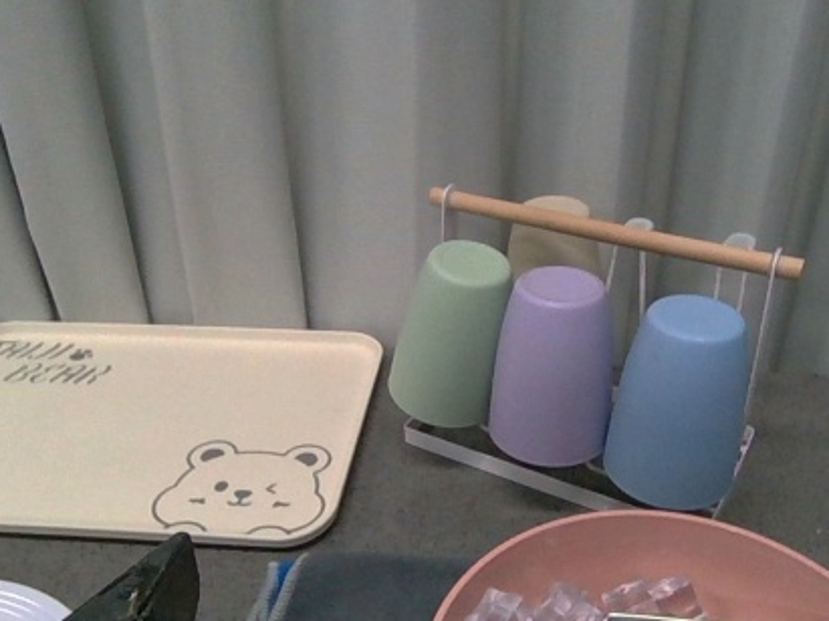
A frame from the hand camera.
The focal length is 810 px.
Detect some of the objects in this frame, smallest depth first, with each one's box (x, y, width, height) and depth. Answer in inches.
clear ice cube: [647, 575, 59, 44]; 14.7 in
clear ice cube: [601, 579, 53, 34]; 14.9 in
blue cup: [603, 294, 147, 216]; 17.1 in
purple cup: [488, 266, 125, 202]; 18.1 in
green cup: [387, 240, 123, 187]; 19.8 in
cup drying rack: [403, 183, 402, 327]; 21.3 in
beige cup: [506, 196, 97, 84]; 22.5 in

